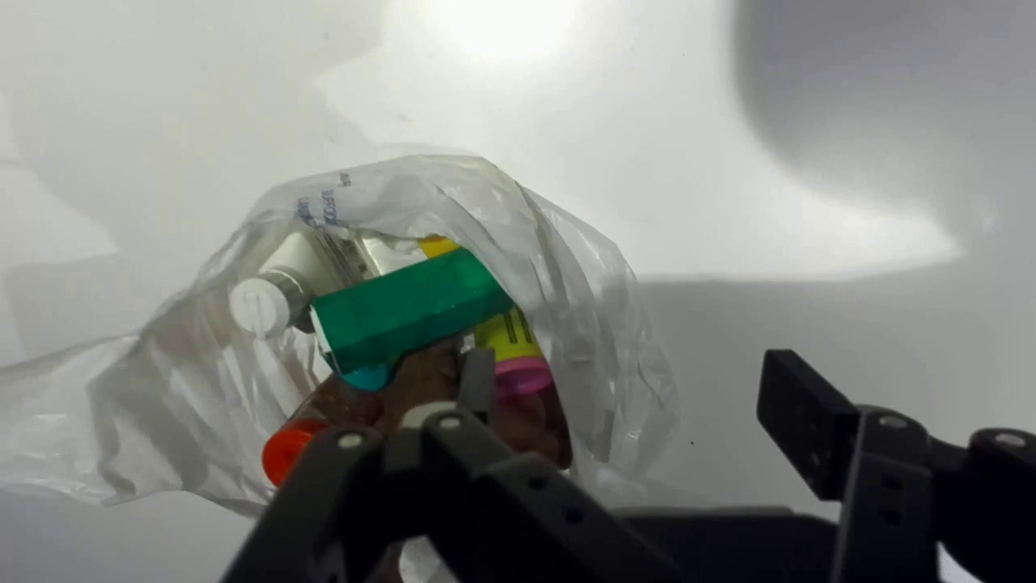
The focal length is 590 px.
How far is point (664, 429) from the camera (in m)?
0.408
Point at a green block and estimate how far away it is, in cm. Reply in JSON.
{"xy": [418, 304], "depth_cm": 32.3}
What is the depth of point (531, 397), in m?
0.374
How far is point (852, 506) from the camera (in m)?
0.088
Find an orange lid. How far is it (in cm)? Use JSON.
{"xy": [286, 444], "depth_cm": 32.9}
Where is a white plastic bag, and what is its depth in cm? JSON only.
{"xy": [142, 414], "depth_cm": 34.4}
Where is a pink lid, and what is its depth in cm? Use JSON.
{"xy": [523, 377], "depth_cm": 36.6}
